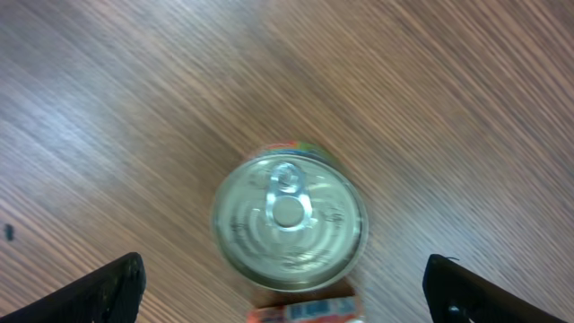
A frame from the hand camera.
Looking at the gripper, is the pink-orange tissue pack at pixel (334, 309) off to its left or its right? -> right
How far should I advance the hand so its fingertips are level with the round can? Measure in millimetres. -> approx. 48 mm
Tell me the distance from the viewpoint to the pink-orange tissue pack. Measure in millimetres. -> approx. 177 mm
